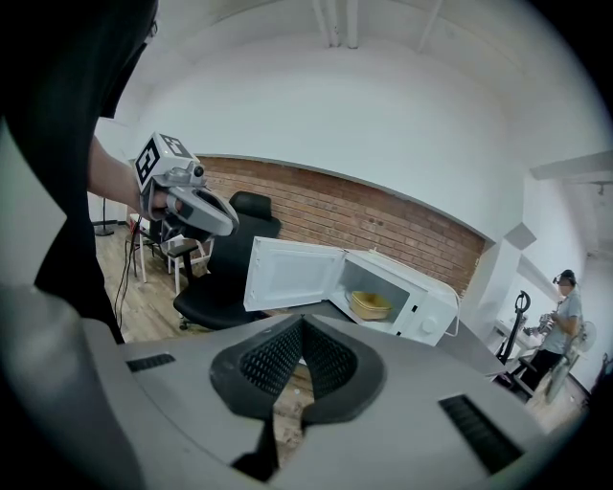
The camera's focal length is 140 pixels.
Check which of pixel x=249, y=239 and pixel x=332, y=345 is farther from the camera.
Pixel x=249, y=239.

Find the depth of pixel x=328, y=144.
85.5cm.

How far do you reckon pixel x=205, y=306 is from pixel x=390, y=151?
149.5cm.

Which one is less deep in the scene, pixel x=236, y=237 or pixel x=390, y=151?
Pixel x=390, y=151.

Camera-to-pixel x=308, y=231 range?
110.2cm.

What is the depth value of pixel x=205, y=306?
70.2cm.

